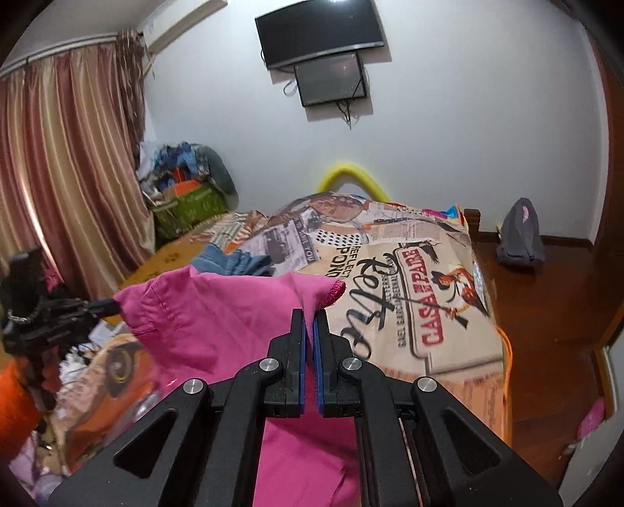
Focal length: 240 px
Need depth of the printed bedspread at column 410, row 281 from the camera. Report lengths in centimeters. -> 42.4 cm.
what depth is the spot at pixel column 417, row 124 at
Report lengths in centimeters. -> 113.7 cm.
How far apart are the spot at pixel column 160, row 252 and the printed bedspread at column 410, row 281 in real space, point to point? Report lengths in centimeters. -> 109.4 cm.
